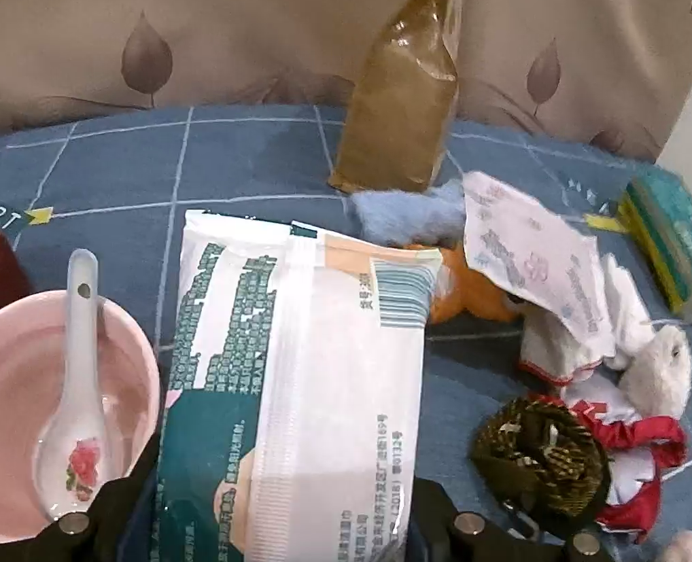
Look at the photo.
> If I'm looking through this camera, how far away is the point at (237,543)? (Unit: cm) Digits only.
7.4
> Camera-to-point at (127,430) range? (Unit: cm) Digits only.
14.4
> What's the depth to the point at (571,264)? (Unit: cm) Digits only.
19.4
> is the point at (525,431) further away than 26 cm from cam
no
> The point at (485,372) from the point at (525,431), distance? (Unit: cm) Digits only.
5.2
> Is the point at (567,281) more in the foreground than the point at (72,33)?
yes
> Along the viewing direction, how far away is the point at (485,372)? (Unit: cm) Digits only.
23.4
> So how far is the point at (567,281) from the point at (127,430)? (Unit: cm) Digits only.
21.1
